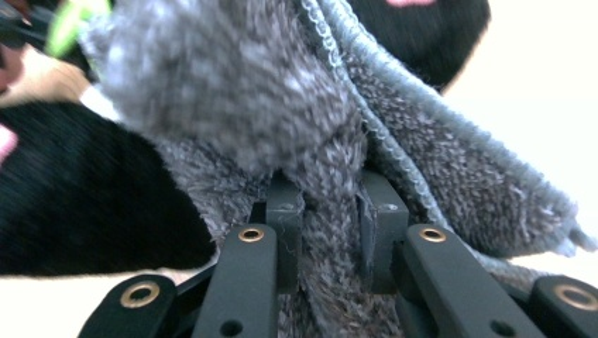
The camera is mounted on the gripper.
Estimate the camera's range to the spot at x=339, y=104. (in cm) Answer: 8.4 cm.
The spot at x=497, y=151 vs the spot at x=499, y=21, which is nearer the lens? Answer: The spot at x=497, y=151.
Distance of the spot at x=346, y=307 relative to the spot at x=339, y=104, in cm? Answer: 5.7 cm.
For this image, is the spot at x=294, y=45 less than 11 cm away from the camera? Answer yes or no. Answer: Yes.
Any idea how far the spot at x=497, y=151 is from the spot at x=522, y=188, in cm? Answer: 1.3 cm.
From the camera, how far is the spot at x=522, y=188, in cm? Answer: 8.5 cm.
